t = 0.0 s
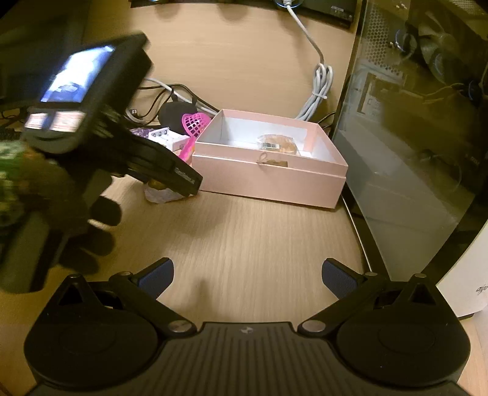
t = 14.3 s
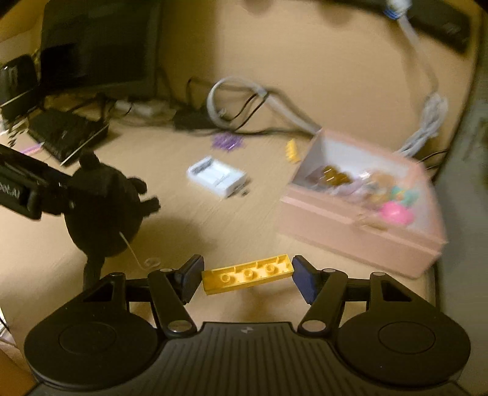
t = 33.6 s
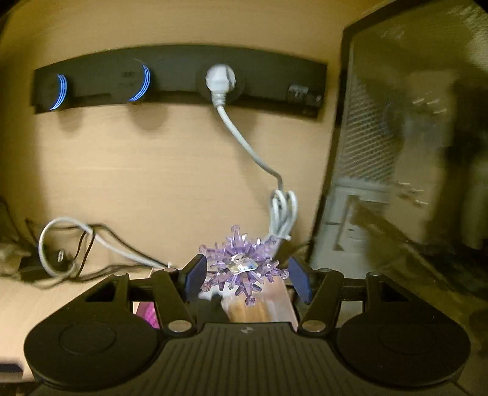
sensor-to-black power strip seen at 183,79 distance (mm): 256
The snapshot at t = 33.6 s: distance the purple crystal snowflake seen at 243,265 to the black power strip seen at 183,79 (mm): 243
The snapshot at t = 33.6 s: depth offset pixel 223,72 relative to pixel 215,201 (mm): -122
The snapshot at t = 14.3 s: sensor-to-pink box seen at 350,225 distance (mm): 215
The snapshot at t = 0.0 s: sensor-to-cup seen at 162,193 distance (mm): 262
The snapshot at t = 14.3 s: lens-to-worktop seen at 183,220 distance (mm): 270
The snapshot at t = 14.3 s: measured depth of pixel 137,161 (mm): 361
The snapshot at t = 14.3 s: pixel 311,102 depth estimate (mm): 389
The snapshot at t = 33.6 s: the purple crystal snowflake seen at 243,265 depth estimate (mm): 143
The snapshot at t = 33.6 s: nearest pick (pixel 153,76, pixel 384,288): pixel 384,288
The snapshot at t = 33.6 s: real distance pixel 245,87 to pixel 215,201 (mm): 169
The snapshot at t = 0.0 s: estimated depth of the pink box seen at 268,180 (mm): 283
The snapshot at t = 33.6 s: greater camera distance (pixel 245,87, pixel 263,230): pixel 263,230
